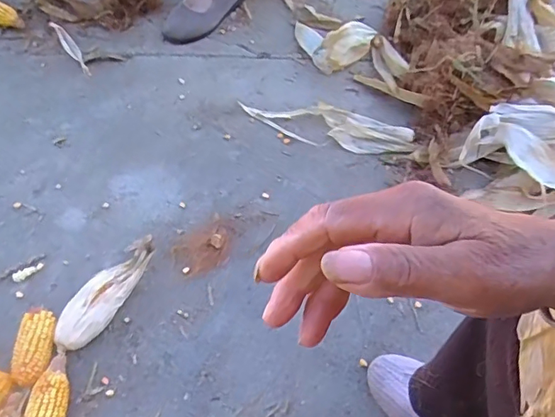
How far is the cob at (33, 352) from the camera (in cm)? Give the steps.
Endpoints: (41, 308), (25, 387)
True span ≈ 11.4 cm
Span in pixels = √((41 - 25)² + (387 - 308)²) = 81 px
Focal length ≈ 490 px
Depth = focal length · true span / span in pixels = 490 · 11.4 / 81 = 69.0 cm
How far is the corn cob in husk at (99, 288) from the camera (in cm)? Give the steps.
Endpoints: (55, 345), (153, 247)
True span ≈ 21.0 cm
Span in pixels = √((153 - 55)² + (345 - 247)²) = 139 px
Depth = focal length · true span / span in pixels = 490 · 21.0 / 139 = 74.0 cm
